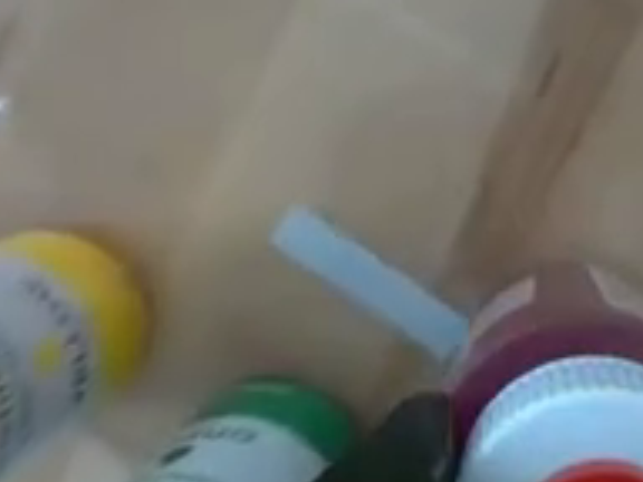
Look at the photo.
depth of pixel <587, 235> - 196 mm
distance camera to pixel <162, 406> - 222 mm
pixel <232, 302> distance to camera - 215 mm
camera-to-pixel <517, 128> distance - 196 mm
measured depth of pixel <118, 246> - 218 mm
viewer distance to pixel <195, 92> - 209 mm
